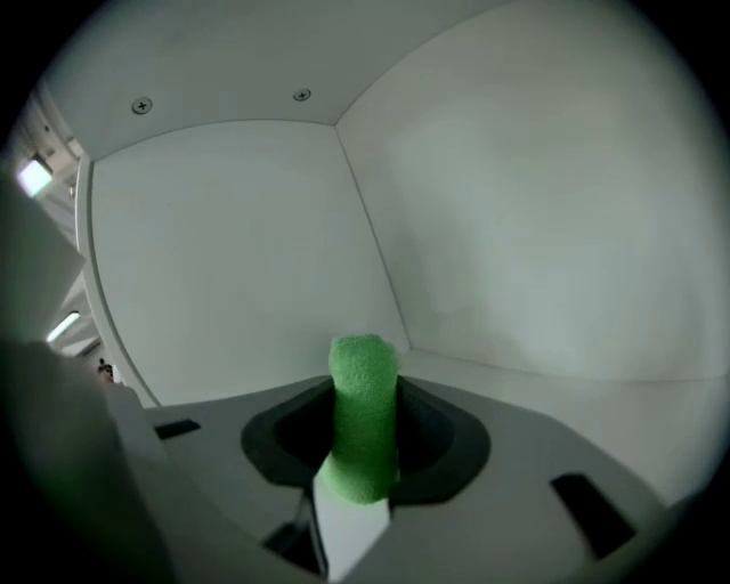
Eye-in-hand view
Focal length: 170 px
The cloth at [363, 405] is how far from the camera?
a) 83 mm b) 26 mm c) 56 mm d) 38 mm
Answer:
a
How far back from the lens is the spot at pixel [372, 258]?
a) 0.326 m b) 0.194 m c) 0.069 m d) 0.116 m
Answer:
b
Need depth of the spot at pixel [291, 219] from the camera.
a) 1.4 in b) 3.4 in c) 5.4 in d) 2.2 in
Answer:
c
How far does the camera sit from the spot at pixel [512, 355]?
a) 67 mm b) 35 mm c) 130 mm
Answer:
c
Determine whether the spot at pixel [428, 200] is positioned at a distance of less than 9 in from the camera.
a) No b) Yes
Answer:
b
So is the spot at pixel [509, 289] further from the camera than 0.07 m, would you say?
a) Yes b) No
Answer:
a
